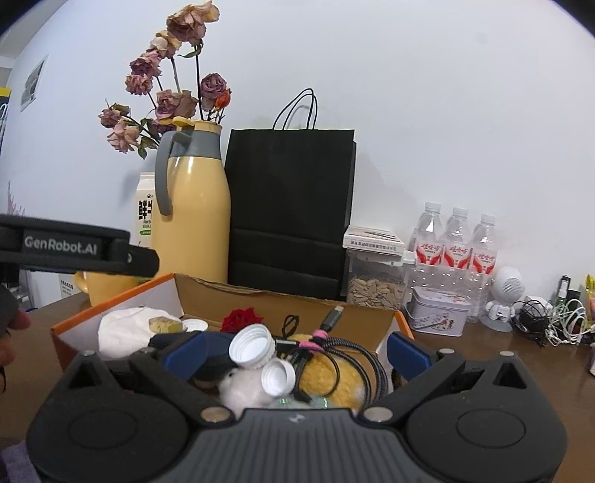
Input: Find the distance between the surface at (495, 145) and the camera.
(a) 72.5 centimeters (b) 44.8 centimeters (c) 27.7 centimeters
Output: b
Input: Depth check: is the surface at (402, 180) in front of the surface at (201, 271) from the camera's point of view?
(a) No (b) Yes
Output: a
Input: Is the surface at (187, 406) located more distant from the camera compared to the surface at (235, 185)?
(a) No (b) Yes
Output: a
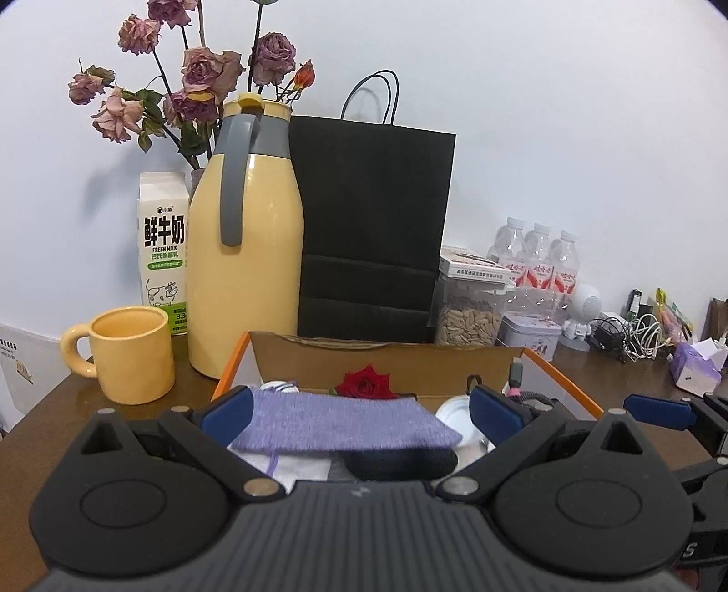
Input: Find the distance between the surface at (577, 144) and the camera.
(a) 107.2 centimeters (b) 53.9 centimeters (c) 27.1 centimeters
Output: b
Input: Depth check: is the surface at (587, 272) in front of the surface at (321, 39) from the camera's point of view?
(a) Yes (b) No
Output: b
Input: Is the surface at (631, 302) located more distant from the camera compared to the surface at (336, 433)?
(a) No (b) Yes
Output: b
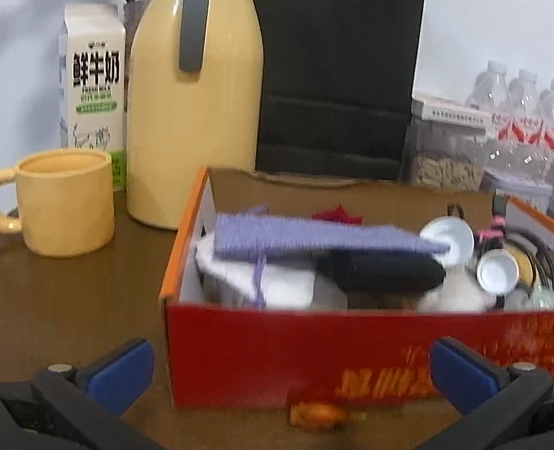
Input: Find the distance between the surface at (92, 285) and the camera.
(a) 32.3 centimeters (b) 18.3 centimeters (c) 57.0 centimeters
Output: a
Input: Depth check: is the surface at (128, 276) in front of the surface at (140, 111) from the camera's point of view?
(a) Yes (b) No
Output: a
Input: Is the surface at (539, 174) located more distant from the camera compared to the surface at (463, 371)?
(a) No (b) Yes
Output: b
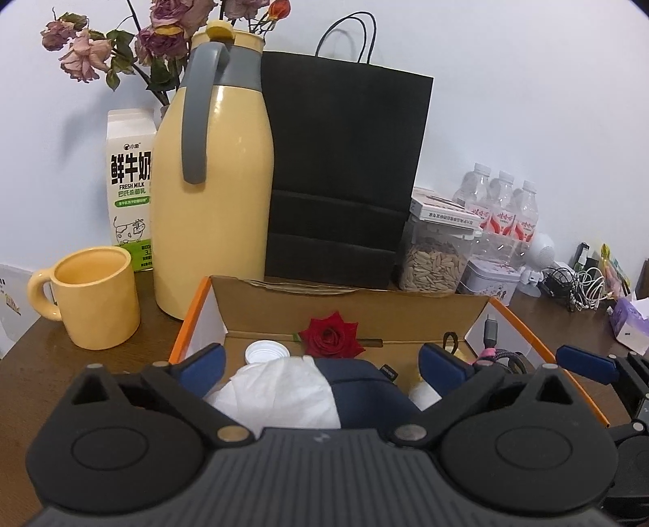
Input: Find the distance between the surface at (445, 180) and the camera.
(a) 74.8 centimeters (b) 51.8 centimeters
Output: b
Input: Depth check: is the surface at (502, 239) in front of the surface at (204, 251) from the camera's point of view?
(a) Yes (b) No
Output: b
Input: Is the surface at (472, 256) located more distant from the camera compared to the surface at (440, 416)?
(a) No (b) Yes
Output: b
